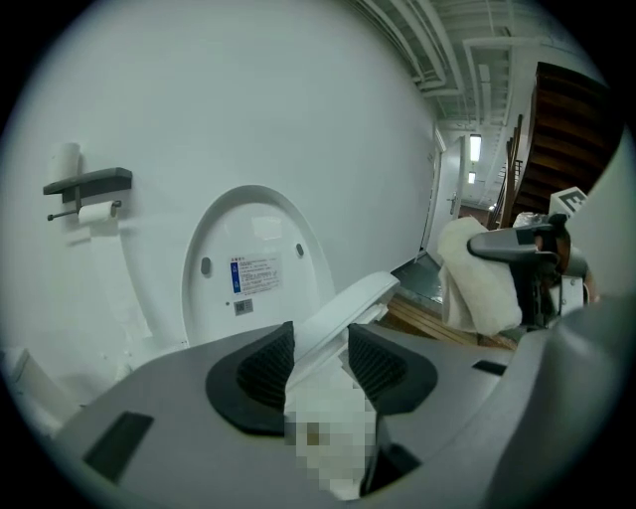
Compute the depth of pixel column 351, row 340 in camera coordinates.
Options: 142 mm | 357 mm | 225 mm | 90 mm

90 mm

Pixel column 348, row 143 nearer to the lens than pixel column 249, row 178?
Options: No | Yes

No

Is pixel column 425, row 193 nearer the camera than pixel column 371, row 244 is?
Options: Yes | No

No

